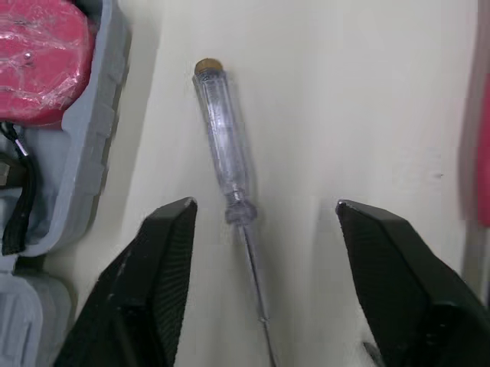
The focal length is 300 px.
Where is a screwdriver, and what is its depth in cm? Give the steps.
Pixel: (210, 78)
Opposite edges: (225, 216), (255, 209)
Span in pixels = √((255 − 225)² + (216 − 209)²) = 31 px
True span ≈ 1.3 cm
Depth = focal length × true span ÷ span in pixels = 300 × 1.3 ÷ 31 = 12.6 cm
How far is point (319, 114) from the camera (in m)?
0.127
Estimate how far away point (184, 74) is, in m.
0.137
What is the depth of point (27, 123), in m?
0.123
